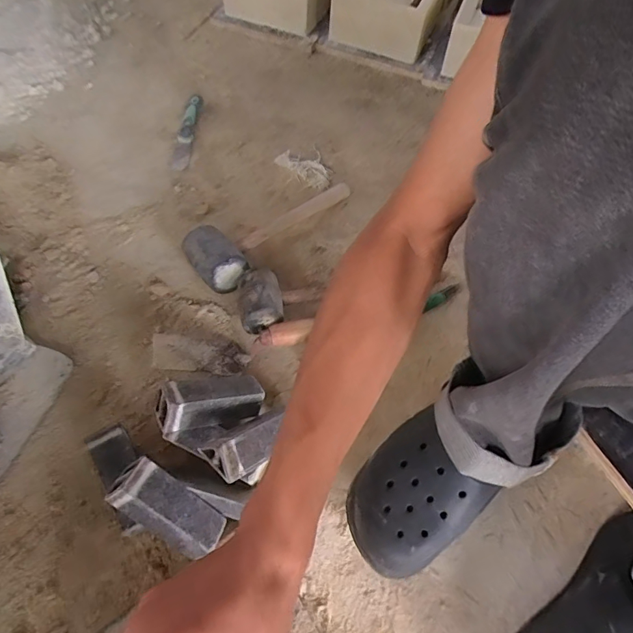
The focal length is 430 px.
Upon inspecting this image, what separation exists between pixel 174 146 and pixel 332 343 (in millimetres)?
649

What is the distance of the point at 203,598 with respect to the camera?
227 mm

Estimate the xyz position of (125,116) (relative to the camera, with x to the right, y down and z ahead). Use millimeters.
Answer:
(-362, -378, 813)

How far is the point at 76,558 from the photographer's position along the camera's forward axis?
1.512 ft

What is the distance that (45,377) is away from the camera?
545 millimetres

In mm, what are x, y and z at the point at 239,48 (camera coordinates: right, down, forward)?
(-174, -607, 975)

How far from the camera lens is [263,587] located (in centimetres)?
23.1

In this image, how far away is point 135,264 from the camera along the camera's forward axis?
0.666m

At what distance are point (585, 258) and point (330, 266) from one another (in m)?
0.517

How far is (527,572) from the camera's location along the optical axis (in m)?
0.461

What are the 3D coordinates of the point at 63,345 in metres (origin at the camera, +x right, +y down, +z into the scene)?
(-0.340, 0.039, 0.575)

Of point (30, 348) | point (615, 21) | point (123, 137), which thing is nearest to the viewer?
point (615, 21)

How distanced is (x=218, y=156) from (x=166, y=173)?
0.100 m

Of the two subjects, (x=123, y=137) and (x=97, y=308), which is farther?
(x=123, y=137)

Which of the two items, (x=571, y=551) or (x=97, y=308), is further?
(x=97, y=308)

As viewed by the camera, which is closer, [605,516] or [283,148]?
[605,516]

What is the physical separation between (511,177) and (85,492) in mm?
536

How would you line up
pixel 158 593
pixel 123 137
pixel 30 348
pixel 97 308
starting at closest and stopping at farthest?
pixel 158 593
pixel 30 348
pixel 97 308
pixel 123 137

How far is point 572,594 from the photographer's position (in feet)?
1.355

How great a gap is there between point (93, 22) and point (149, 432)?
870mm

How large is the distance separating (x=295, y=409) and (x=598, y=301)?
7.22 inches

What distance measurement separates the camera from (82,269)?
0.650 m

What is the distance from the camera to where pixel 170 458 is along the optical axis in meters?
0.510
